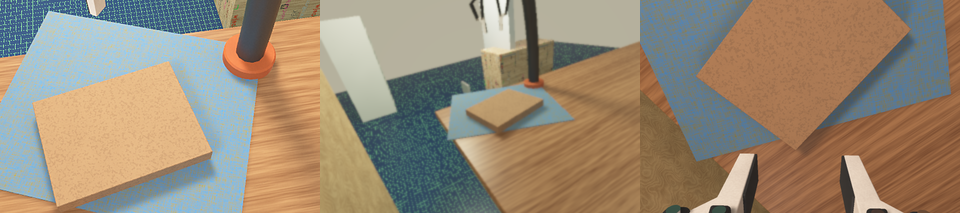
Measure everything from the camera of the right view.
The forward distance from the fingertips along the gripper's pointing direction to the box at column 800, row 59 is 0.25 m.
